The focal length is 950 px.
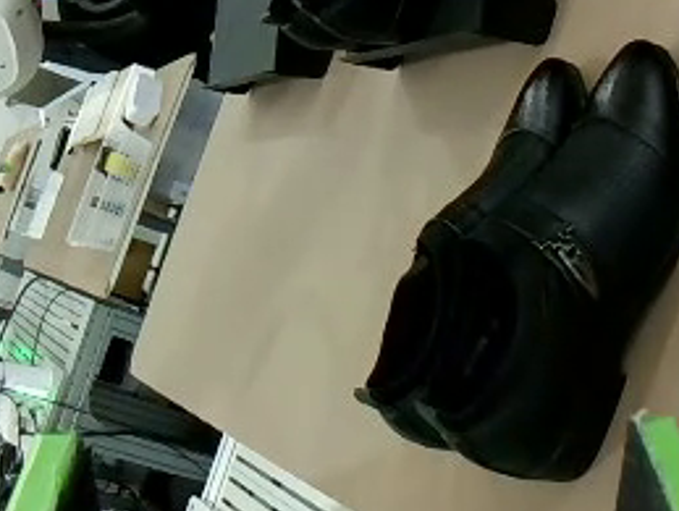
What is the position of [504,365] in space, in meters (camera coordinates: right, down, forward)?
(0.089, 0.060, 0.506)

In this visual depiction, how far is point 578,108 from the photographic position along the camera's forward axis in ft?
2.032

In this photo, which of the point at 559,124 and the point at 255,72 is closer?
the point at 559,124

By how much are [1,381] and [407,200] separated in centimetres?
188.8

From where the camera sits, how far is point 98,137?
248.9cm

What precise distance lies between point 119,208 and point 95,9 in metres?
1.561

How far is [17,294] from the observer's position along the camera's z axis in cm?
301.3

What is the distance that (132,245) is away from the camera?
85.17 inches

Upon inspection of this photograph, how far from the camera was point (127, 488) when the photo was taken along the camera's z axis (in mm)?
2414

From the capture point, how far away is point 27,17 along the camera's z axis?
64.8 centimetres

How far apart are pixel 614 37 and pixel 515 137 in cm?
11.0

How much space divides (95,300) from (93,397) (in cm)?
24.2

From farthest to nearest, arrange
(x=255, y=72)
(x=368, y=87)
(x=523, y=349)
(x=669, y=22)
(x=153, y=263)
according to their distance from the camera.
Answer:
(x=153, y=263) > (x=255, y=72) > (x=368, y=87) > (x=669, y=22) > (x=523, y=349)

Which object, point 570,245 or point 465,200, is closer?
point 570,245

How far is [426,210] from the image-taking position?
2.581ft

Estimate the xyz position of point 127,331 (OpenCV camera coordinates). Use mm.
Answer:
(-492, 180, 2169)

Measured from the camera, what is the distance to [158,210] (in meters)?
2.194

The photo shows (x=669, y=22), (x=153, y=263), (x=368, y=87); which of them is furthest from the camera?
(x=153, y=263)

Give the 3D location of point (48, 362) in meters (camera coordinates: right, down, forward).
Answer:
(-0.728, 0.276, 2.304)

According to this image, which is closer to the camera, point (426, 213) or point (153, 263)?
point (426, 213)

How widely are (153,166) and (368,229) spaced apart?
140.4 cm

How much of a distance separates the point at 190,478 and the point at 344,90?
58.13 inches

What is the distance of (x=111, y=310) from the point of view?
214.7 cm
